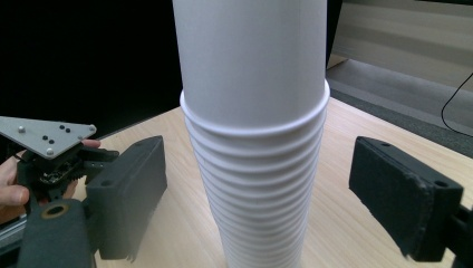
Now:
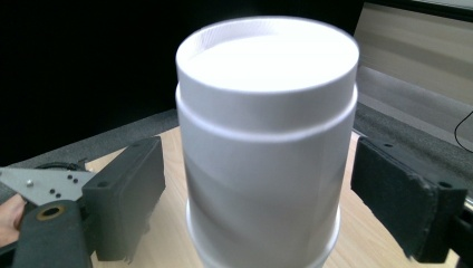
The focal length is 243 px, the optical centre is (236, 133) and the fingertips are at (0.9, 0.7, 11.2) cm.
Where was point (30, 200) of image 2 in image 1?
[23, 145]
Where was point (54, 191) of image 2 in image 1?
[46, 138]
